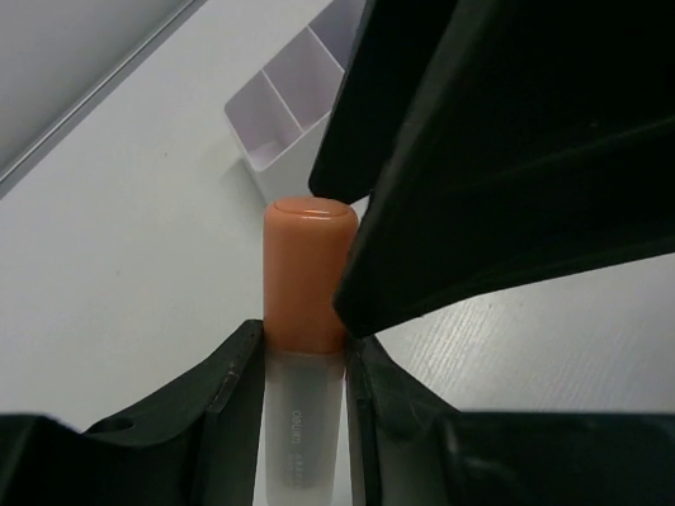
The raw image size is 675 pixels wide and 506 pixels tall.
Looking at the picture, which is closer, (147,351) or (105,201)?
(147,351)

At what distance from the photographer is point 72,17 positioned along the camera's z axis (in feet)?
1.935

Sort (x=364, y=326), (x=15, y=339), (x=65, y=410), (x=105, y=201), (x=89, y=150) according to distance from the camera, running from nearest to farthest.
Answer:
1. (x=364, y=326)
2. (x=65, y=410)
3. (x=15, y=339)
4. (x=105, y=201)
5. (x=89, y=150)

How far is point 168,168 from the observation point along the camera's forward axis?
52.1 cm

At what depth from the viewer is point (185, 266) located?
458 mm

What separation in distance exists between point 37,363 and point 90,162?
0.227m

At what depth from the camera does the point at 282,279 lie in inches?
4.88

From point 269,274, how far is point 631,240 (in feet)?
0.259

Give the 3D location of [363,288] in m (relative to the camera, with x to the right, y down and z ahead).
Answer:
(0.005, 0.007, 0.100)

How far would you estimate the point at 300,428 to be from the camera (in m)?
0.151

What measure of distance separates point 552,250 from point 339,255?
0.160 feet

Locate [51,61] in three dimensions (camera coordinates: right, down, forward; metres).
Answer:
(-0.341, -0.228, 0.587)

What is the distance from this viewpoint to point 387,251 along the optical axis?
0.095m

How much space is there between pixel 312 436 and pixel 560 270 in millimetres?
96

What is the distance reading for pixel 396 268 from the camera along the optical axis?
0.318ft

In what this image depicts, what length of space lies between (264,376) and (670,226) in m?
0.100

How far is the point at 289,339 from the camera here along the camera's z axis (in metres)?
0.131

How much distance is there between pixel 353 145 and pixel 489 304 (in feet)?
0.969

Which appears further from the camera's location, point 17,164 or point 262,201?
point 17,164

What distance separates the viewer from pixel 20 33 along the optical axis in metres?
0.548

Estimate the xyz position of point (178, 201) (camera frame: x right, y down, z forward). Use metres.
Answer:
(-0.161, -0.052, 0.498)

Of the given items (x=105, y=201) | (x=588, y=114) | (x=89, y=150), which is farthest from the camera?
(x=89, y=150)

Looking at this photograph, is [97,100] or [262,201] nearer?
[262,201]
